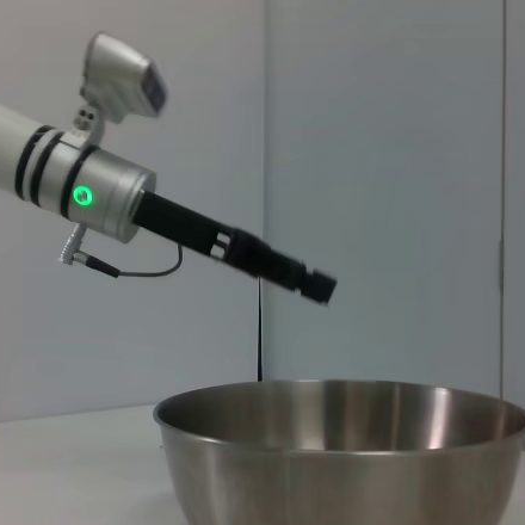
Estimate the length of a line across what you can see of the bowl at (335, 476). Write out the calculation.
True span: about 19.0 cm
Edges: (172, 476), (514, 476)
Span in pixels = 514 - 172 = 342 px
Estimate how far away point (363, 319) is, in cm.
87.7
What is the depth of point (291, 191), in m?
0.951
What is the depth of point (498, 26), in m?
0.715
